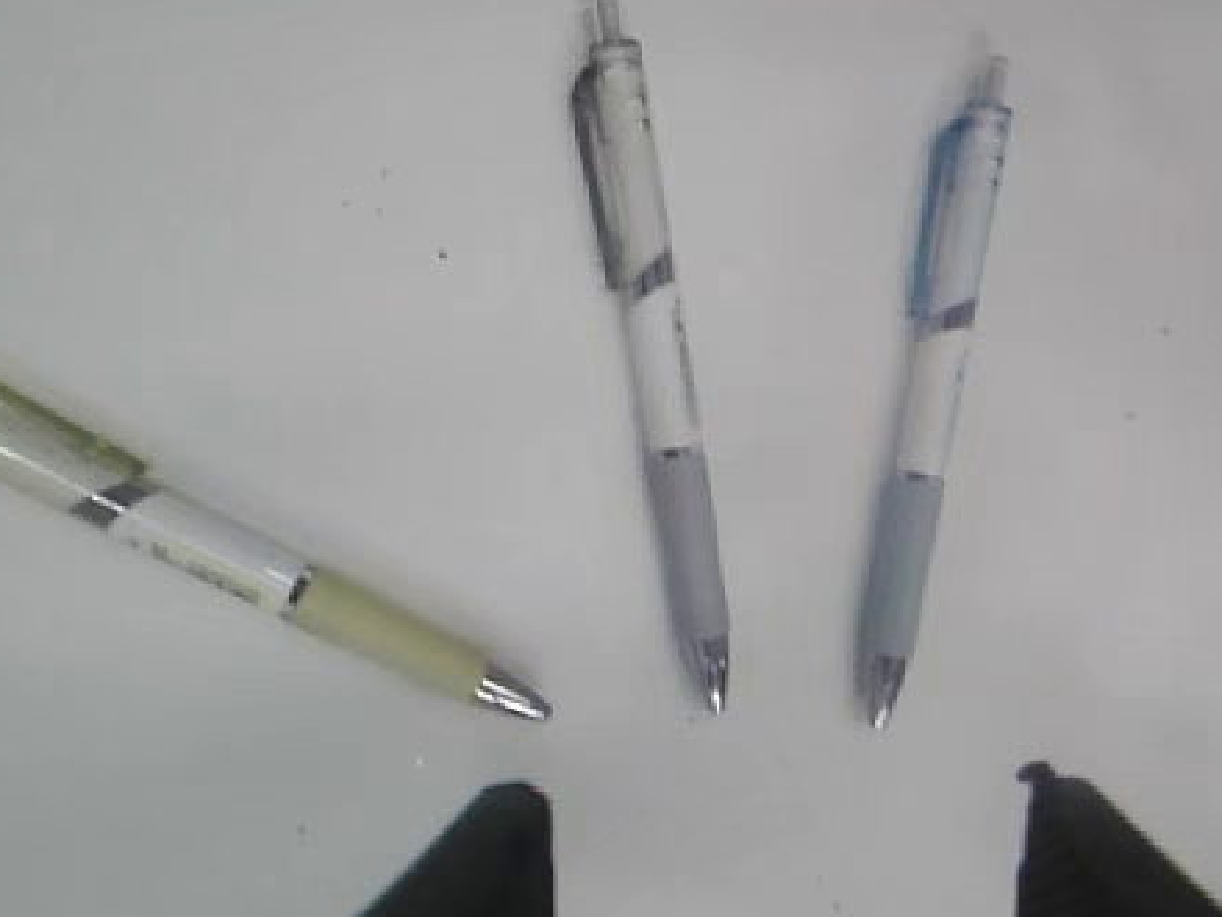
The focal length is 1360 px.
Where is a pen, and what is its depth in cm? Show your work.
Pixel: (612, 120)
Endpoints: (594, 3), (706, 702)
Size in pixels = √((706 - 594)² + (702 - 3)²) = 708 px
Physical size ≈ 14.9 cm
Distance = focal length · physical size / size in pixels = 1360 · 14.9 / 708 = 28.6 cm
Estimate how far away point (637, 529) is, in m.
0.290
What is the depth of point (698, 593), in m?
0.286
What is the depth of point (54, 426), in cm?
25.4
